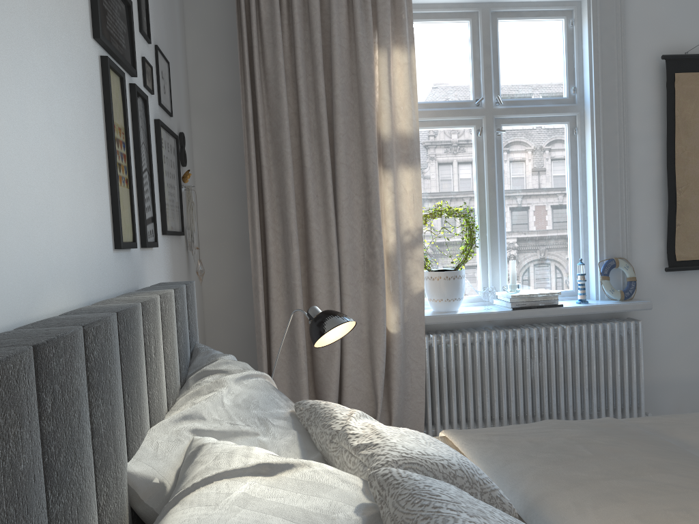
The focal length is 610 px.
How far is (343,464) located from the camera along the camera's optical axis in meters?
1.32

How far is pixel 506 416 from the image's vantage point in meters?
3.07

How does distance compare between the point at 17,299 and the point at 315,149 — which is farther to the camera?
the point at 315,149

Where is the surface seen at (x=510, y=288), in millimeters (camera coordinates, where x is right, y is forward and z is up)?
(826, 3110, -78)

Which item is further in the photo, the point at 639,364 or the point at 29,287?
the point at 639,364

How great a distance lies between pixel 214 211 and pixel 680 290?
2.52 m

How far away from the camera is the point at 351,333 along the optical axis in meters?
2.84

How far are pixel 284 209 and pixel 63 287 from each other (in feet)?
5.31

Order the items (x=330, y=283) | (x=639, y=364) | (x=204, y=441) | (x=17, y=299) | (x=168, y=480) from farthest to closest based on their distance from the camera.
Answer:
(x=639, y=364)
(x=330, y=283)
(x=204, y=441)
(x=168, y=480)
(x=17, y=299)

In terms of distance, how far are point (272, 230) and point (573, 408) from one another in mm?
1806

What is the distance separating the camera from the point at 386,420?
9.59 feet

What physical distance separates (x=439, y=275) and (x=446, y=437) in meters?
1.29

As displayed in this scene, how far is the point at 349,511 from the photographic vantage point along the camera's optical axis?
1026 mm

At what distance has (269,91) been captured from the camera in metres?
2.80

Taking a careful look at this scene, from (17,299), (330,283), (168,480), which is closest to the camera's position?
(17,299)

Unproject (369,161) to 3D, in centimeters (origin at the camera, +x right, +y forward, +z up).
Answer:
(9, 280, 52)

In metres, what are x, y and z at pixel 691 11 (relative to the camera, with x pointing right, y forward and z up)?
(1.81, 3.20, 1.39)

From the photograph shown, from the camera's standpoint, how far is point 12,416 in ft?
2.09

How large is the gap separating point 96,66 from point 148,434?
946 millimetres

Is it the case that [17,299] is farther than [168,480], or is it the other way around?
[168,480]

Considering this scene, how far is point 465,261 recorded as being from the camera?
3168mm

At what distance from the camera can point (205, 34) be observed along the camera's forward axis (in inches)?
117

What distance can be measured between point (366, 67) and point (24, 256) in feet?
6.78
